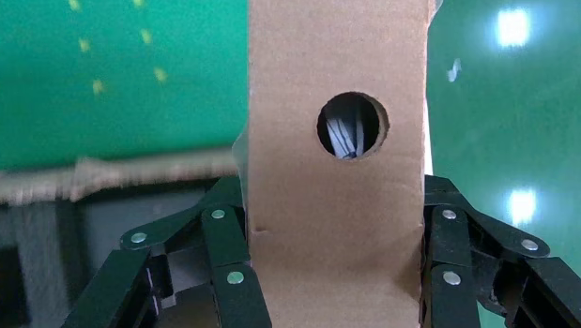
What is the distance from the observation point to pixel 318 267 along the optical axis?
11.6 centimetres

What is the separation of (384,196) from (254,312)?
5.0 cm

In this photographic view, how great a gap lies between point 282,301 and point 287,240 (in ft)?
0.06

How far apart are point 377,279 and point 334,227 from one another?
20mm

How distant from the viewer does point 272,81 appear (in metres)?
0.11

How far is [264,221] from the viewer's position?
116 millimetres

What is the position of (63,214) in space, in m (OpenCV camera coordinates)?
(-0.247, 0.055, 0.461)

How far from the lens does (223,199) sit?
5.14 inches

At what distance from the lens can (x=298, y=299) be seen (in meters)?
0.12

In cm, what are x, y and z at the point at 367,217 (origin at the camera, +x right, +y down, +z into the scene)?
(2.2, 1.5, 11.4)

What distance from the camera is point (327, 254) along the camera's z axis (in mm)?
116

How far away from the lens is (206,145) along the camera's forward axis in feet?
1.74

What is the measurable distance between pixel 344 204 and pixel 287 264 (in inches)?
0.93

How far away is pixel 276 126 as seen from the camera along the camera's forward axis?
0.370 feet
